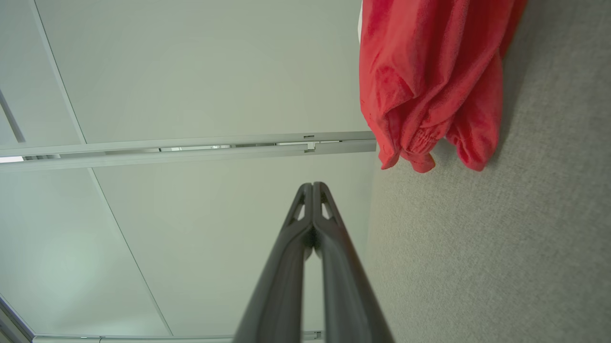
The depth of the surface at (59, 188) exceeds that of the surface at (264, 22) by 8.0 in.
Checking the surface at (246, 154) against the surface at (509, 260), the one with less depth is the surface at (509, 260).
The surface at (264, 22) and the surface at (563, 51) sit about 25.7 in from each other.
